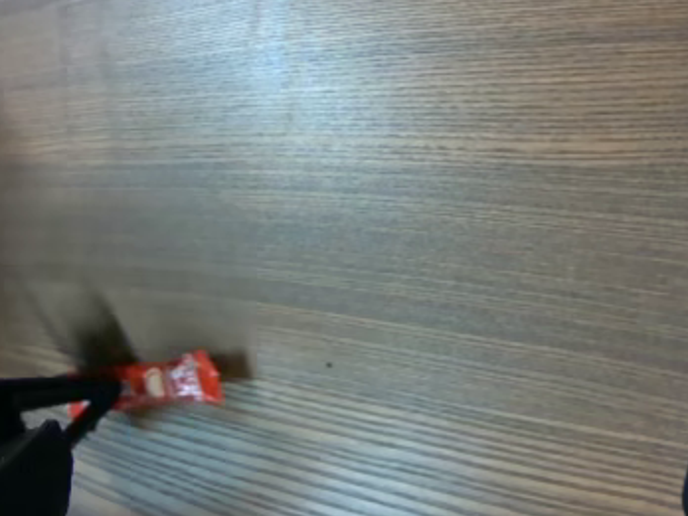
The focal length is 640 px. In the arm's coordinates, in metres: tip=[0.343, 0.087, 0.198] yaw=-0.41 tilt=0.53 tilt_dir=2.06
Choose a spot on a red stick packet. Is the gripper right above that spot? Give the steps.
Red stick packet: pixel (174, 382)
Going straight down, the gripper lands at: (578, 258)
Error right in the image ≈ -0.233 m
Error up in the image ≈ -0.094 m
Image right, in the arm's axes = (cos(yaw), sin(yaw)) = (cos(-0.41), sin(-0.41)) = (0.917, -0.399)
Image up, in the arm's axes = (-sin(yaw), cos(yaw)) = (0.399, 0.917)
Move = error right × image right + error up × image up = -0.233 × (0.917, -0.399) + (-0.094) × (0.399, 0.917) = (-0.251, 0.007) m
Goal = tip + move = (0.343, 0.087) + (-0.251, 0.007) = (0.092, 0.094) m
Length of the move = √((-0.251)² + 0.007²) = 0.251 m
Lined up (within 0.02 m)? 0.251 ≥ 0.02, so no
